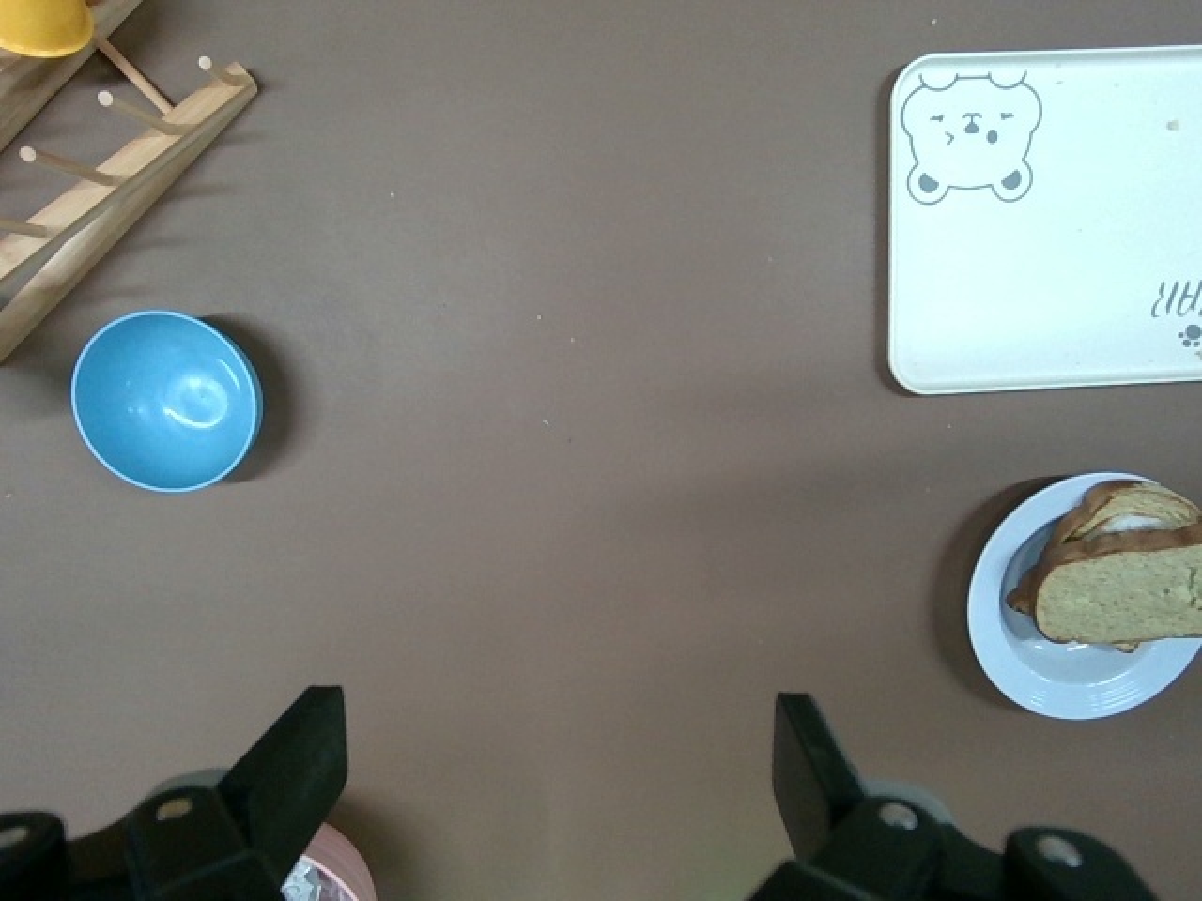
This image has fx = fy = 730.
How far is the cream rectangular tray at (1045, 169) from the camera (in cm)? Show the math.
Physical size ≈ 26.7 cm
Opposite edges: (1045, 53), (1045, 387)
Apparent size = 387 − 53 = 334 px
Depth = focal length × physical size / apparent size = 730 × 26.7 / 334 = 58.4 cm
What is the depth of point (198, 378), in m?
0.569
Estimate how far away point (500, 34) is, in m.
0.559
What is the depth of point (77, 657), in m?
0.615
